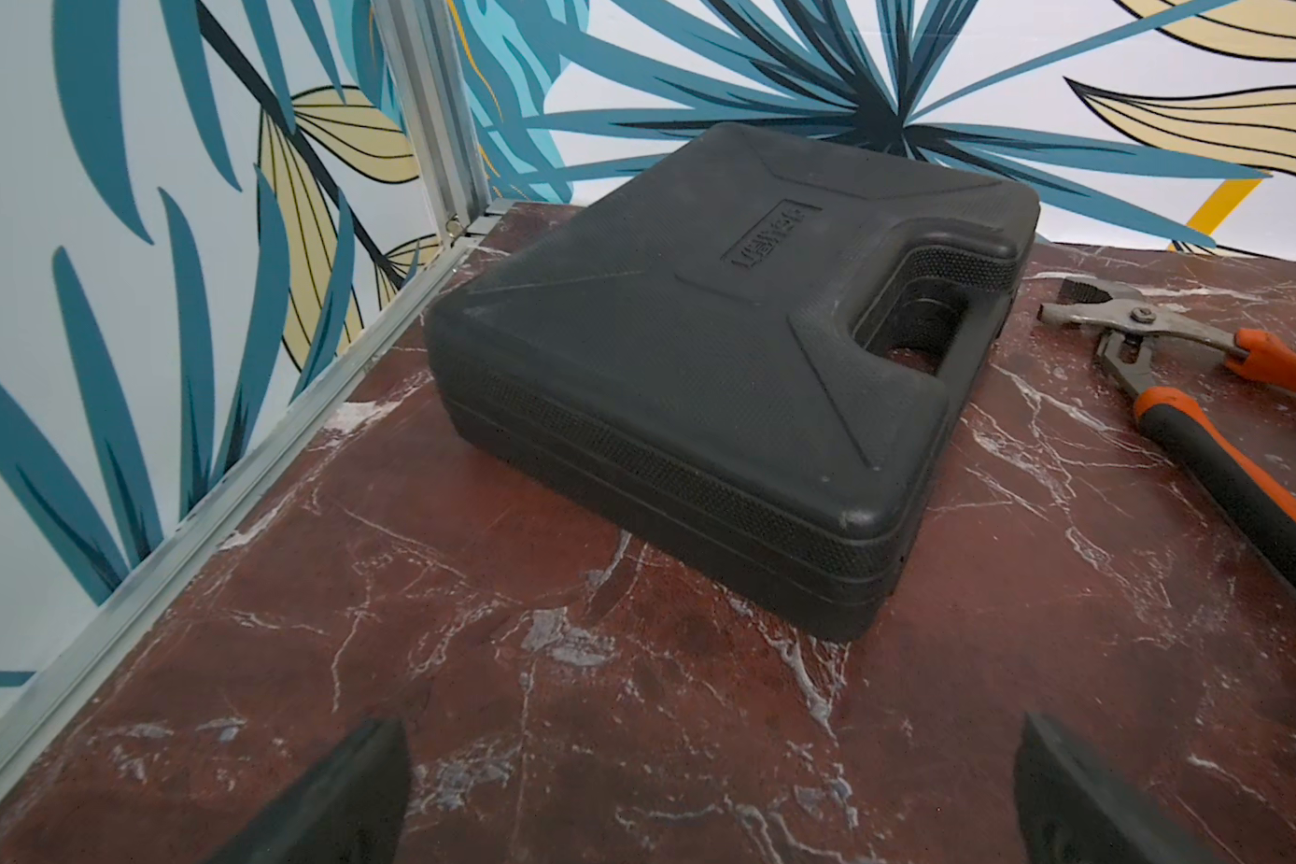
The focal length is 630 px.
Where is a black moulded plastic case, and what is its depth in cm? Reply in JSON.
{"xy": [681, 373], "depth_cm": 20.7}
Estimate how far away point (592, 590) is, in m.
0.223
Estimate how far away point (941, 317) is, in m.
0.293
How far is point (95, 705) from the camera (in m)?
0.197
